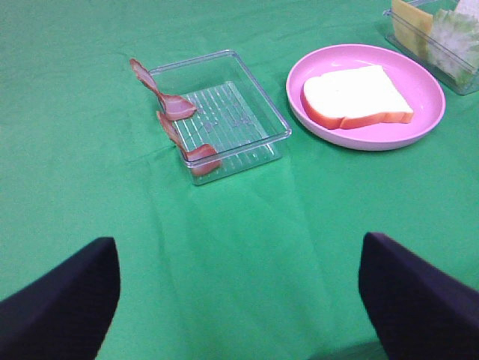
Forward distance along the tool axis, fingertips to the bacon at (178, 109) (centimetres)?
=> It's 42.3 centimetres.
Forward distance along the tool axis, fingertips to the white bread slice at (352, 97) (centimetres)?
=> It's 40.0 centimetres.
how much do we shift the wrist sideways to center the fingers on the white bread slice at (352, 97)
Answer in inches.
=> Just about 6.3 inches right.
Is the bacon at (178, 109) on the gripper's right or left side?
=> Left for the bacon at (178, 109).
